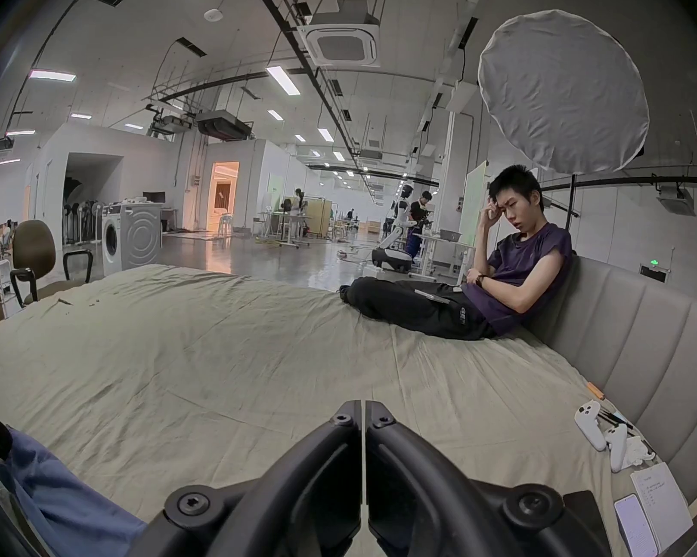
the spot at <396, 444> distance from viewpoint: 6.1 cm.
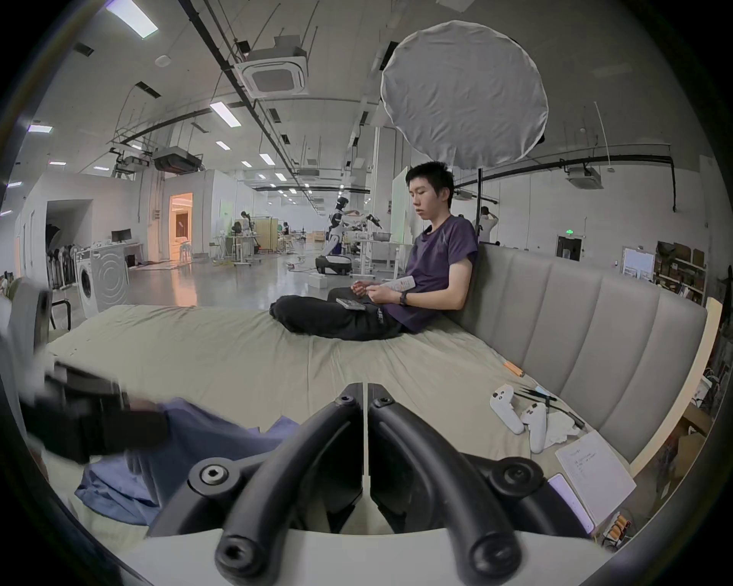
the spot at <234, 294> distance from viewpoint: 283.4 cm.
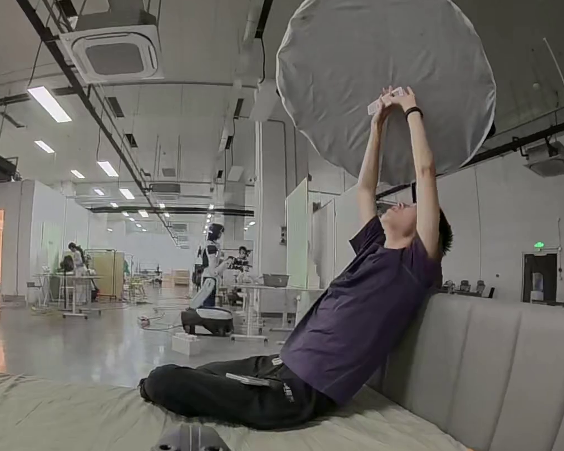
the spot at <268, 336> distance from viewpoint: 420.6 cm.
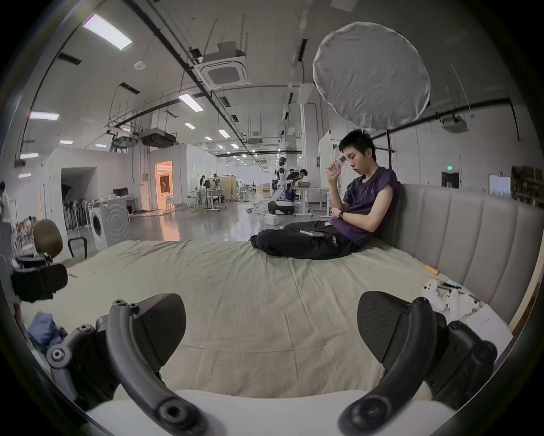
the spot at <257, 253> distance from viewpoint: 82.1 cm.
